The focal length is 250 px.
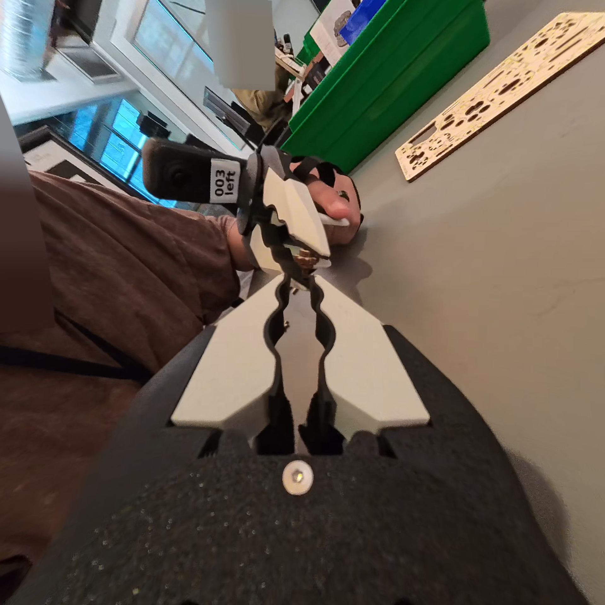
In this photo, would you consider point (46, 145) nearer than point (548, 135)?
No

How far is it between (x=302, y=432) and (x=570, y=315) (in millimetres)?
171

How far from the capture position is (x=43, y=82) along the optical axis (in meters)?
2.77

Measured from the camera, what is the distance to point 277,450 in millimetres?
189

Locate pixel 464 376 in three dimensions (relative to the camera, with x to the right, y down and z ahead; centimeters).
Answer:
(8.6, 3.9, 13.4)

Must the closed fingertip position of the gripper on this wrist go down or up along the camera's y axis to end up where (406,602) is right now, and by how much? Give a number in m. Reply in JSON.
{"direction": "down", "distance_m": 0.059}

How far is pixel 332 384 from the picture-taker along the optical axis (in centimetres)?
7.3

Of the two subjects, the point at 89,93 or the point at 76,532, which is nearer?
the point at 76,532

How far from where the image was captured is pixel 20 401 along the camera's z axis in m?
0.23

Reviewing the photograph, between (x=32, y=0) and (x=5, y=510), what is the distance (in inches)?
160.28

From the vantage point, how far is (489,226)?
0.564 ft

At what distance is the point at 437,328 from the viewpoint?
160 millimetres

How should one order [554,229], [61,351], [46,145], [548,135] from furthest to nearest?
[46,145]
[61,351]
[548,135]
[554,229]

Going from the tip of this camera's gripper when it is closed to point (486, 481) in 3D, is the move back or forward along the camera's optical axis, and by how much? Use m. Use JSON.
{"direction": "back", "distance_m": 0.100}

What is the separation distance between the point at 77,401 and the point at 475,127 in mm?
478

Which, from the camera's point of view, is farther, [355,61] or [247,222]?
[355,61]

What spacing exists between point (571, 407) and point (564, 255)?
78mm

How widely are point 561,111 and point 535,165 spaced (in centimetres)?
5.0

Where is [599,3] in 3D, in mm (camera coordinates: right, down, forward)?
(245, -247, 209)

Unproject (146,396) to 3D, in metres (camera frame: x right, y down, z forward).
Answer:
(-0.043, 0.026, 0.069)

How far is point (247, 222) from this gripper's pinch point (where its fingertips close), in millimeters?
106

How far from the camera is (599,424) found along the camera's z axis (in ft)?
0.31

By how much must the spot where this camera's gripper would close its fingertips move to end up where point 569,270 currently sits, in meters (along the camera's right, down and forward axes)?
(0.133, -0.001, -0.027)

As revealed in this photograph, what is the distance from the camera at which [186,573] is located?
3.9cm

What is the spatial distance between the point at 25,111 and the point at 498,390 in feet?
13.64

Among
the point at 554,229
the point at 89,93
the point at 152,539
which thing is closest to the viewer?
the point at 152,539

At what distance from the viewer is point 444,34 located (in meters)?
0.30
